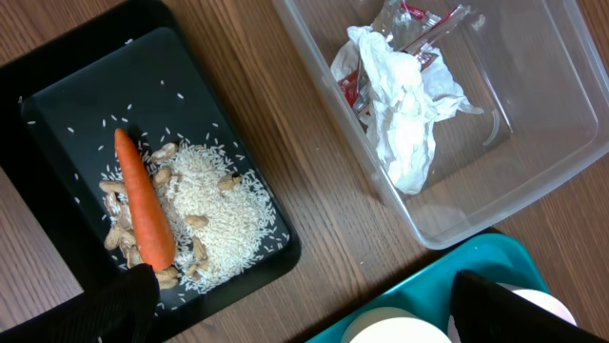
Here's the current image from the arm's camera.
Of right or left, which half of the picture lacks the part of the teal tray at (491, 253)? Return JSON. Answer: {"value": "left"}
Which way should the camera turn, right or left, for the carrot to leave the frame before whatever is at the centre of the current view does? Return JSON. Answer: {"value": "right"}
If only the carrot can be moved, which way, right or left, should it go in the camera image to line up with the gripper? Return JSON. Answer: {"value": "right"}
To move the teal tray at (491, 253) farther from the middle of the picture, which way would it have to go, right or left? Return JSON. Answer: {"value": "right"}
